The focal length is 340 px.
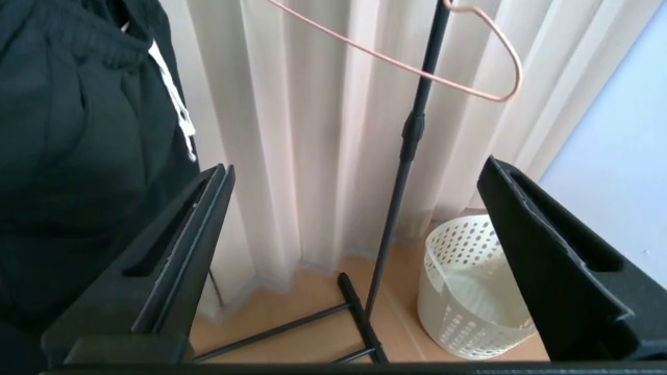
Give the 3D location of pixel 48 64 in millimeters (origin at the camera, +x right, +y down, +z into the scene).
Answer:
(-240, -102, 291)

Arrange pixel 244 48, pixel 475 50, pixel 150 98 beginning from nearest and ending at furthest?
pixel 150 98 → pixel 244 48 → pixel 475 50

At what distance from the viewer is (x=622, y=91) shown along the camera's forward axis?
113.6 cm

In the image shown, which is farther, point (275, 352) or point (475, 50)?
point (275, 352)

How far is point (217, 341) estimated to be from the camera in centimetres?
110.4

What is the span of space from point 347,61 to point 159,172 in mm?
440

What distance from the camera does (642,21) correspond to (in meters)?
1.009

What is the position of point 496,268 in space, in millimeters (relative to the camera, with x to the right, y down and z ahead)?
(588, 298, 1212)

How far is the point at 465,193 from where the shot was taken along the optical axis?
4.449ft

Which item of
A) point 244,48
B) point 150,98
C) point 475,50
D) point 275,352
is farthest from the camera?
point 275,352

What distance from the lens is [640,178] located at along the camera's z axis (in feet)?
3.754

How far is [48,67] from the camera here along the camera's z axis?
11.44 inches

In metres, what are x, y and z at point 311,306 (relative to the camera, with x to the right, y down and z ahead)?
(-0.070, 0.430, 1.203)

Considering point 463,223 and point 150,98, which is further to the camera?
point 463,223

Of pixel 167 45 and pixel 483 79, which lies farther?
pixel 483 79

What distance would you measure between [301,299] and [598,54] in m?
1.245

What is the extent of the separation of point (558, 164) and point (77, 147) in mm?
1601

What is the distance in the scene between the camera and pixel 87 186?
343mm

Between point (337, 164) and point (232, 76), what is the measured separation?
35.9 centimetres

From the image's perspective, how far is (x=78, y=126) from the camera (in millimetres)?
315

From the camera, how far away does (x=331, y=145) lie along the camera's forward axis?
2.879 ft

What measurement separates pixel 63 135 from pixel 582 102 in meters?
1.446

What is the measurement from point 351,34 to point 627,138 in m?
1.083
